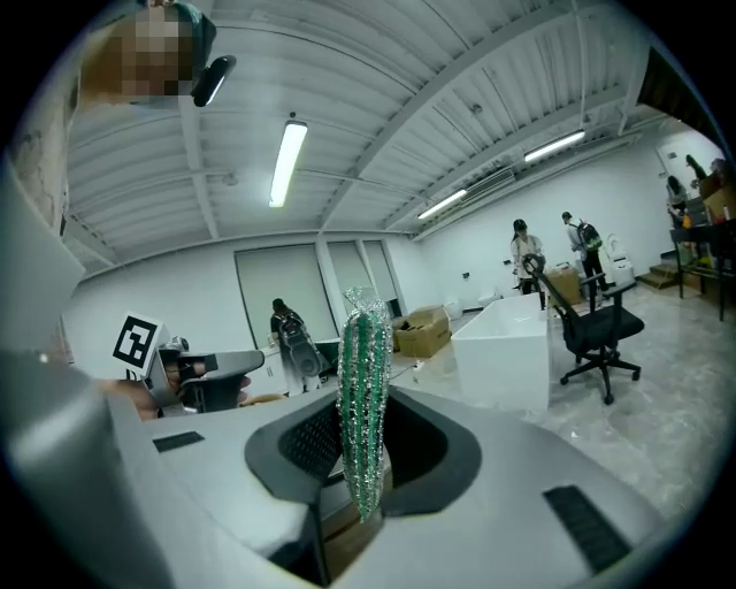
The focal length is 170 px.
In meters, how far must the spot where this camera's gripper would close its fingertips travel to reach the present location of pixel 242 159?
2.51

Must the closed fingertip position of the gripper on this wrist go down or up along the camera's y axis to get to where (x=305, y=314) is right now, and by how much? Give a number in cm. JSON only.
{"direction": "down", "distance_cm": 22.5}

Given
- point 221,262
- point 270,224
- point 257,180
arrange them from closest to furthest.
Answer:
point 257,180
point 221,262
point 270,224

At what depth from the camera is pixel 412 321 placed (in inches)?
121.07

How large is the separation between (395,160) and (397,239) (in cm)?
280.1

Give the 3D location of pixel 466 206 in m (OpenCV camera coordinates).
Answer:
(2.414, -2.297, 3.597)

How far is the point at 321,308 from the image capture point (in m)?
3.49

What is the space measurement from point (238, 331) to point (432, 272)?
17.149 feet

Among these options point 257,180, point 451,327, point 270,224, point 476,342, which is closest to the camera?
point 476,342

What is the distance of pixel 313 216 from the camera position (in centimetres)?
317.5

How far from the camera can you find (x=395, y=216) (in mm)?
4017

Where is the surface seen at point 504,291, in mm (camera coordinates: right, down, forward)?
(3420, -221, 3676)

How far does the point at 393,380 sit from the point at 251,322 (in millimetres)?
2523

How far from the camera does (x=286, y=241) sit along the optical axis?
10.466ft

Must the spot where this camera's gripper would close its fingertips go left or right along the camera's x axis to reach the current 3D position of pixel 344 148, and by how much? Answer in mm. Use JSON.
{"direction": "left", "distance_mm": 284}

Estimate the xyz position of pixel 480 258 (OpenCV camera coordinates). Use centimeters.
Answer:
(294.4, -110.3, 400.2)

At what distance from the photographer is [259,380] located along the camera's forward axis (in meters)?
2.14

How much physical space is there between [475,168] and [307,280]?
150.26 inches

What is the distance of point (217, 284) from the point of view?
2392mm

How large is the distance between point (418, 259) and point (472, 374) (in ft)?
14.75

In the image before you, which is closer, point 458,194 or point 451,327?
point 458,194

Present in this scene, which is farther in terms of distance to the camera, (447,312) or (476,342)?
(447,312)

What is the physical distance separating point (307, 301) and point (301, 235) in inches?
55.42

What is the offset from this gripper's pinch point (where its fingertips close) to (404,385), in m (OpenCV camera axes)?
(0.453, 0.987, 1.853)

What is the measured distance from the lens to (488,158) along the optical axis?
2.08m

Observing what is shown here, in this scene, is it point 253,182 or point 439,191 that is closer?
point 253,182

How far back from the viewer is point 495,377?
3.628ft
